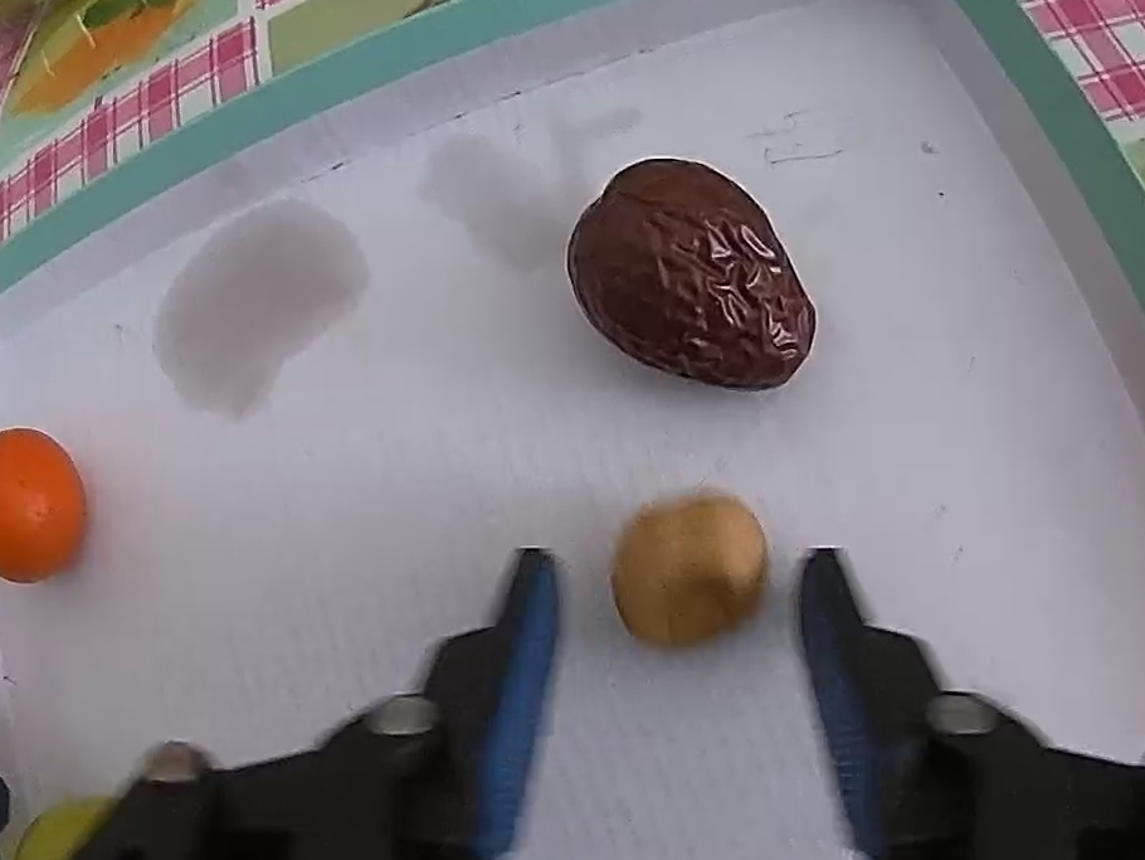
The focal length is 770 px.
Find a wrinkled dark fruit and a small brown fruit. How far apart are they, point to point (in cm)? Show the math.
Wrinkled dark fruit: at (692, 290), depth: about 12.4 cm
Small brown fruit: at (690, 569), depth: about 11.9 cm
Difference across the image: about 4.4 cm
Depth difference = 12.4 - 11.9 = 0.5 cm
Distance = sqrt(difference across the image^2 + depth difference^2) = sqrt(4.4^2 + 0.5^2) = 4.4 cm
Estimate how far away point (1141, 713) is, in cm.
11.9
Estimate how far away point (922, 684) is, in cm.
8.4
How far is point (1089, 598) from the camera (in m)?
0.127
